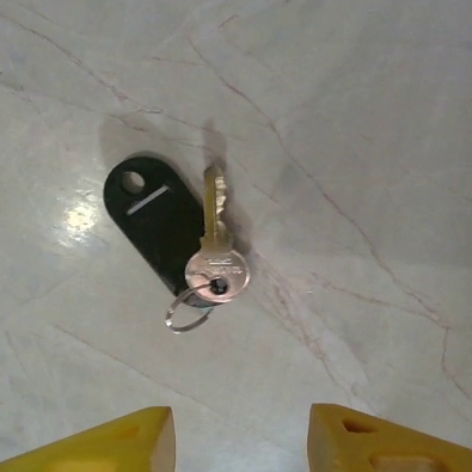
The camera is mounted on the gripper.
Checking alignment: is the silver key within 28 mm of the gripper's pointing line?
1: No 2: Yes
2
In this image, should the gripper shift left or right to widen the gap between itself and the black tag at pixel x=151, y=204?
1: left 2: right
2
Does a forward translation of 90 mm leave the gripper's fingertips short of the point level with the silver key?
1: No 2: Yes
1
